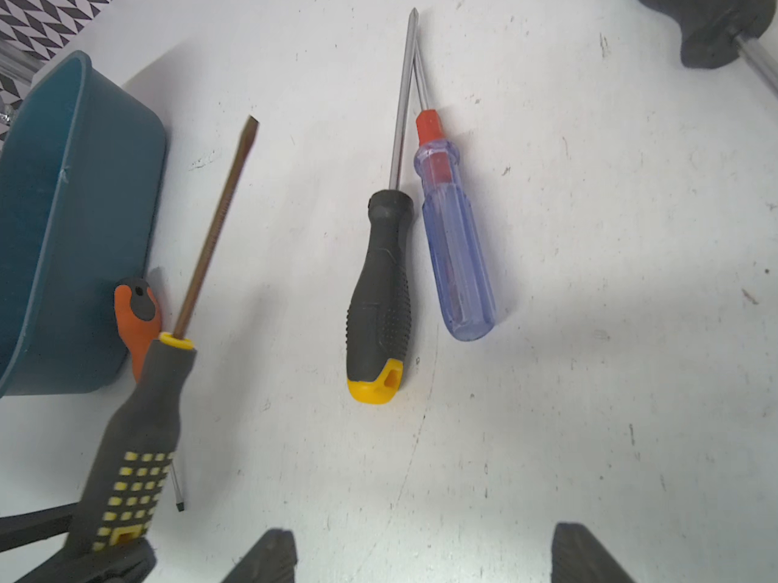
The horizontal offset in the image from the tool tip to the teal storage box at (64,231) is 8.6 inches left.
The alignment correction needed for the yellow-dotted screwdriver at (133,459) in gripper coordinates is 4.3 inches left and 1.4 inches down.
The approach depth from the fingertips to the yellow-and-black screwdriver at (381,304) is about 3.3 inches.
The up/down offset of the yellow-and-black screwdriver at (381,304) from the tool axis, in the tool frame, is 0.6 inches up.
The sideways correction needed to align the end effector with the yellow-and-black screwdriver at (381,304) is 0.4 inches left.
